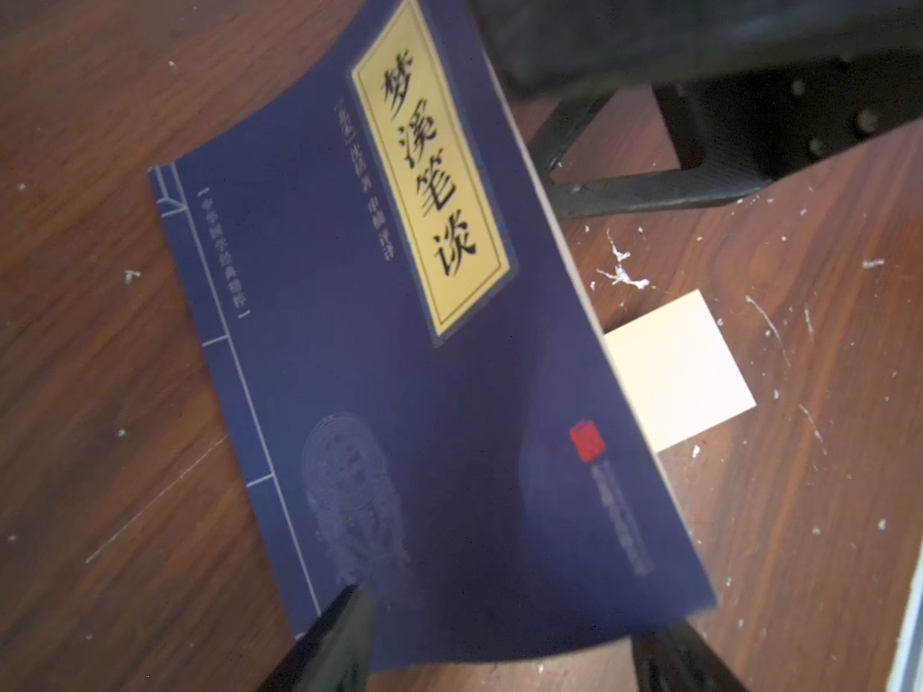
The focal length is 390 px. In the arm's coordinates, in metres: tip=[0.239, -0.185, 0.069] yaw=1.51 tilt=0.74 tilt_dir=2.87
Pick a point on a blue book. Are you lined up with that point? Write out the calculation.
Blue book: pixel (404, 370)
Where the gripper would land if lowered vertically: (474, 540)
Error right in the image ≈ -0.026 m
Error up in the image ≈ 0.052 m
Image right, in the arm's axes = (cos(yaw), sin(yaw)) = (cos(1.51), sin(1.51)) = (0.061, 0.998)
Image up, in the arm's axes = (-sin(yaw), cos(yaw)) = (-0.998, 0.061)
Move = error right * image right + error up * image up = -0.026 * (0.061, 0.998) + 0.052 * (-0.998, 0.061) = (-0.053, -0.023) m
New position = tip + move = (0.239, -0.185) + (-0.053, -0.023) = (0.186, -0.208) m
Length of the move = sqrt((-0.053)^2 + (-0.023)^2) = 0.058 m
Lined up (within 0.02 m)? 0.058 >= 0.02, so no
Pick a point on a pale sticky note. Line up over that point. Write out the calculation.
Pale sticky note: pixel (678, 370)
Where the gripper would land if lowered vertically: (474, 540)
Error right in the image ≈ 0.094 m
Error up in the image ≈ 0.066 m
Image right, in the arm's axes = (cos(yaw), sin(yaw)) = (cos(1.51), sin(1.51)) = (0.061, 0.998)
Image up, in the arm's axes = (-sin(yaw), cos(yaw)) = (-0.998, 0.061)
Move = error right * image right + error up * image up = 0.094 * (0.061, 0.998) + 0.066 * (-0.998, 0.061) = (-0.060, 0.098) m
New position = tip + move = (0.239, -0.185) + (-0.060, 0.098) = (0.179, -0.087) m
Length of the move = sqrt((-0.060)^2 + 0.098^2) = 0.115 m
Already lined up (within 0.02 m)? 0.115 >= 0.02, so no
